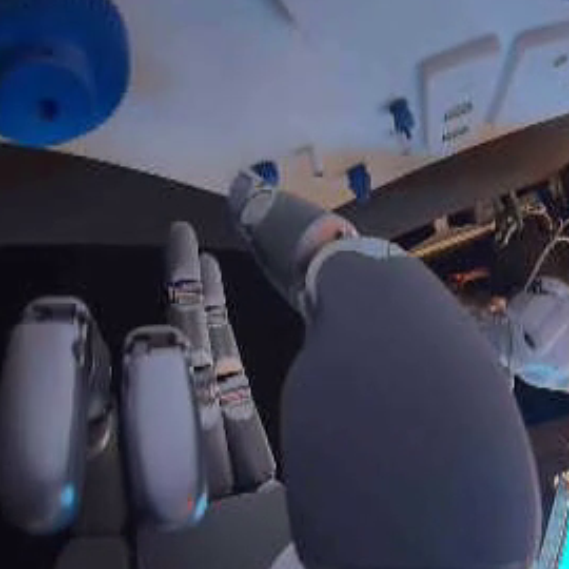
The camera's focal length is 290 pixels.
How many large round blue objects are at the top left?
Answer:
One
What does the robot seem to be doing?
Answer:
Reaching toward a white panel
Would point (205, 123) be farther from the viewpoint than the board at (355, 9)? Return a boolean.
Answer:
true
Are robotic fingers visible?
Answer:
Yes, grey ones
